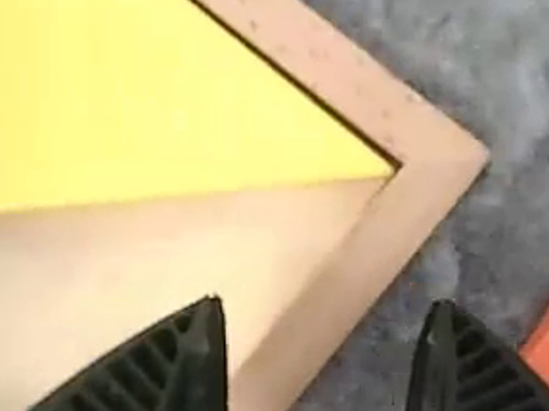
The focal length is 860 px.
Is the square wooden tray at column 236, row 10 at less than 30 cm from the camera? Yes.
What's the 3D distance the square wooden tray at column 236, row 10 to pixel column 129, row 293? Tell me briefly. 5.0 cm
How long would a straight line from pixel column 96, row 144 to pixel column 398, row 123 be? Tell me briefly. Best guess: 4.8 cm.
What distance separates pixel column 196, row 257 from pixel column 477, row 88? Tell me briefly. roughly 5.4 cm
